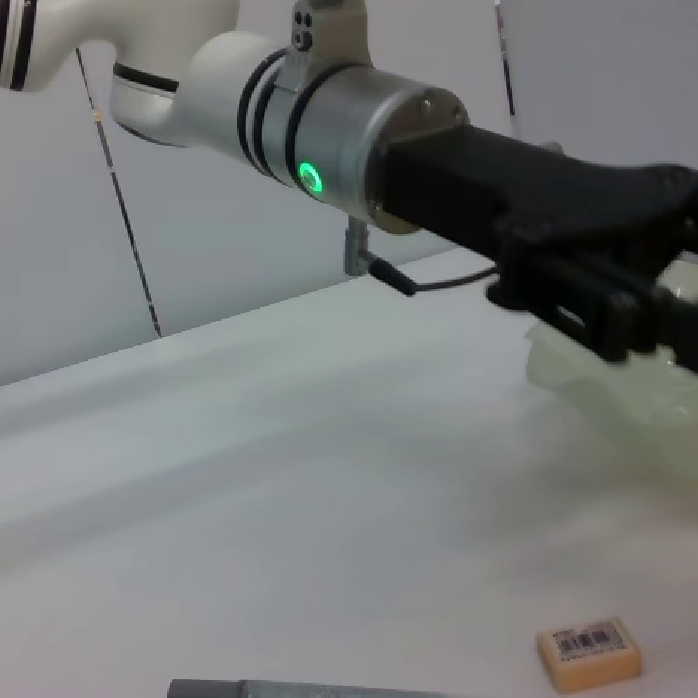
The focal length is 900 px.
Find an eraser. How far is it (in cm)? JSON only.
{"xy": [588, 654], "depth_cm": 32.4}
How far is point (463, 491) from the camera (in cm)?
47.2
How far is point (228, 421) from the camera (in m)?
0.64
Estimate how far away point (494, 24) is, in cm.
88.4
